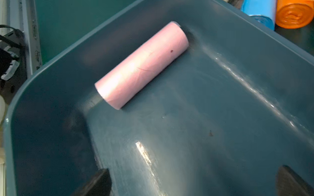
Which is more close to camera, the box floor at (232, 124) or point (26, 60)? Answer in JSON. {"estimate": "box floor at (232, 124)"}
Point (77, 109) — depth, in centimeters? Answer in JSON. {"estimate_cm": 25.6}
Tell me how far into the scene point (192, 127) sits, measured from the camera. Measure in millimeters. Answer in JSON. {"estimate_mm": 198}
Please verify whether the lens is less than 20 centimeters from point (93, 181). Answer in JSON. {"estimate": true}
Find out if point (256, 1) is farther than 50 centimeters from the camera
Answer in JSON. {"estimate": false}
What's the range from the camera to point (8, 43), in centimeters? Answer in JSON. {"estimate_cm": 35.4}
